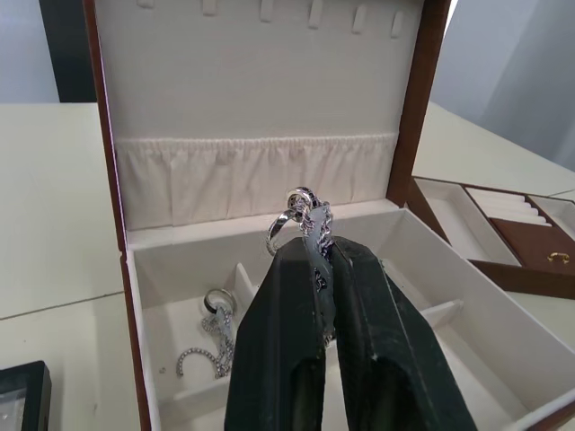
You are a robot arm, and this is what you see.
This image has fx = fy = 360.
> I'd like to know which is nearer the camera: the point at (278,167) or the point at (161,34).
Comparing the point at (278,167) with the point at (161,34), the nearer to the camera is the point at (161,34).
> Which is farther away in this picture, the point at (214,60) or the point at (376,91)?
Between the point at (214,60) and the point at (376,91), the one lying at greater depth is the point at (376,91).
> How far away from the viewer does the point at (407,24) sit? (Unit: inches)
The z-distance from the camera to the point at (407,24) is 10.1 in.
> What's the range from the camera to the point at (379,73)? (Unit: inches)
The depth of the point at (379,73) is 10.5 in.
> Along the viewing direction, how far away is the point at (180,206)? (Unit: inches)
Measured from the camera, the point at (180,206) is 9.3 in away.
